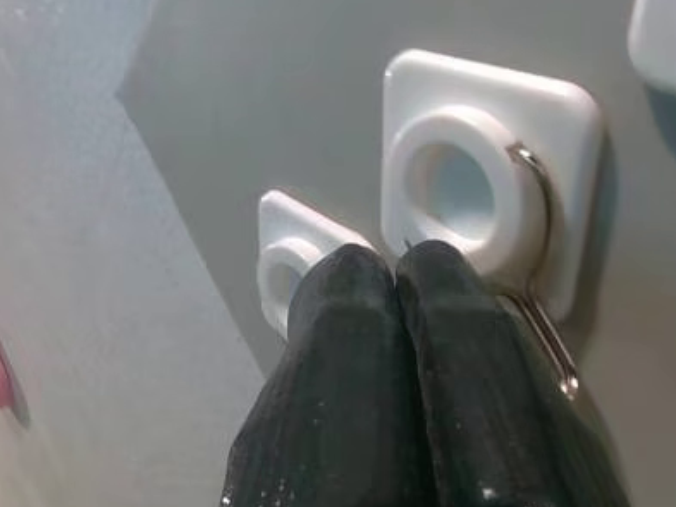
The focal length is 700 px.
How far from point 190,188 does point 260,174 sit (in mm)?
41

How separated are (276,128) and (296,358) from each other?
10.5 cm

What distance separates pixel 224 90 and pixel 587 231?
0.10 m

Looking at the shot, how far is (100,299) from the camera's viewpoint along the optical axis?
1.035 ft

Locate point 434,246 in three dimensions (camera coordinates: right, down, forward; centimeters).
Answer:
(1.4, -0.1, 10.1)

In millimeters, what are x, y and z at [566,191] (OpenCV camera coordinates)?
(34, -9, 104)

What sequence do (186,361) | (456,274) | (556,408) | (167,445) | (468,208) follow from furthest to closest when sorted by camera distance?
(167,445) > (186,361) > (468,208) > (456,274) > (556,408)

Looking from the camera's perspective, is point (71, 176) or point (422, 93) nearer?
point (422, 93)

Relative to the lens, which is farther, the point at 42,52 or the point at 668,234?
the point at 42,52

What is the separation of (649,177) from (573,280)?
0.02 m

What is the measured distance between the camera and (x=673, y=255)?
100mm

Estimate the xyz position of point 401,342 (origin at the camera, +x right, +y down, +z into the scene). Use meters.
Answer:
(0.007, 0.009, 0.074)

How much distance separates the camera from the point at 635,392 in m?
0.11

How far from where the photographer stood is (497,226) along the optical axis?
111 mm

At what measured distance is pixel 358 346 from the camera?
6.8cm

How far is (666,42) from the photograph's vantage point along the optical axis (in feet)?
0.28

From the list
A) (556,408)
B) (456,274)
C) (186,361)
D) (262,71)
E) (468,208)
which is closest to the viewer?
(556,408)

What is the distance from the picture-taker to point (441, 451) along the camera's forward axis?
6.1 centimetres

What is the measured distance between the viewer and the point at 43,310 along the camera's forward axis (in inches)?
15.64

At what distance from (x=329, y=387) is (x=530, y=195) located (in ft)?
0.18

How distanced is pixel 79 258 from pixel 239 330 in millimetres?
137

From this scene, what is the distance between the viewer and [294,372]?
6.7 centimetres

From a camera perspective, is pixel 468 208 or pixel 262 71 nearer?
pixel 468 208
